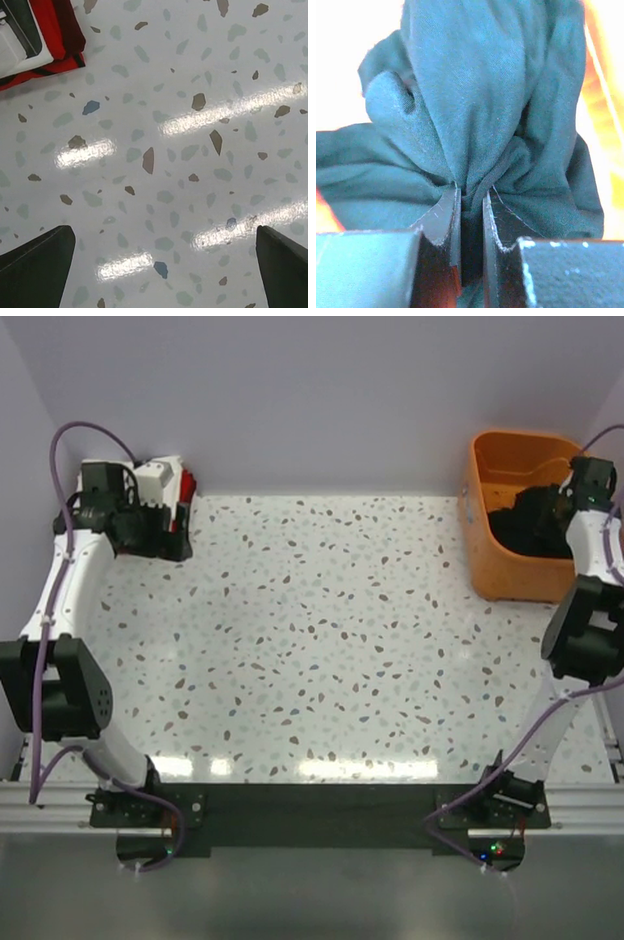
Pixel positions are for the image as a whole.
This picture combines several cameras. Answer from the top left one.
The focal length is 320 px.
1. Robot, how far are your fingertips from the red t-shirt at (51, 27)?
0.213 m
